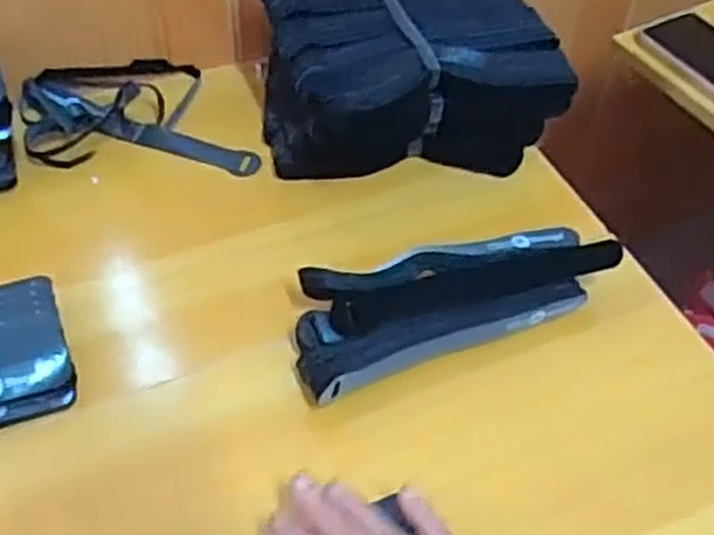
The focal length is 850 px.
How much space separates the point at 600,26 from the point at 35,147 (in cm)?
60.1

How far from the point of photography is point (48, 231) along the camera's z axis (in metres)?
0.626

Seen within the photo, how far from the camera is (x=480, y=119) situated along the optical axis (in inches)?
24.83

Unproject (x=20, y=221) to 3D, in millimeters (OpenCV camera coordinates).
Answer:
(-245, -34, 629)

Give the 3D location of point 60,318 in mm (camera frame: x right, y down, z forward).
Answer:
(-189, 32, 551)

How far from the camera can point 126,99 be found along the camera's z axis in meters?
0.640

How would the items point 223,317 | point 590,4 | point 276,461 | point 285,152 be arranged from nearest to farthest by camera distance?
1. point 276,461
2. point 223,317
3. point 285,152
4. point 590,4

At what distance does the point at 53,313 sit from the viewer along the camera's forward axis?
0.534 meters

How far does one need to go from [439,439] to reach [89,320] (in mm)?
236

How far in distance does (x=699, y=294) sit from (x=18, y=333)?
2.219 feet

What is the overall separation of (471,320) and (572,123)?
484 mm

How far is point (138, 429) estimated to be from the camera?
1.691ft

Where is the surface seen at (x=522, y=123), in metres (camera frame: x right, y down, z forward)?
(0.127, -0.110, 0.645)

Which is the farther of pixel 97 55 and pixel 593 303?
pixel 97 55

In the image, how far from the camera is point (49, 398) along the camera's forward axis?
515 mm

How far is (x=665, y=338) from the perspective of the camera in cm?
56.5

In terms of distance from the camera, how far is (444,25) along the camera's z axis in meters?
0.627

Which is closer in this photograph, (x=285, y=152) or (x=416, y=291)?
(x=416, y=291)

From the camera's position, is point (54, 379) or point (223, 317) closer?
point (54, 379)

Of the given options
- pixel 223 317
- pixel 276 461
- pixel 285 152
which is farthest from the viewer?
pixel 285 152

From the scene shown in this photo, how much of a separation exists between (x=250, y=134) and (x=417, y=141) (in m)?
0.134

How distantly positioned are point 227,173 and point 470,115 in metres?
0.192

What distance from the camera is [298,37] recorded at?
618 millimetres
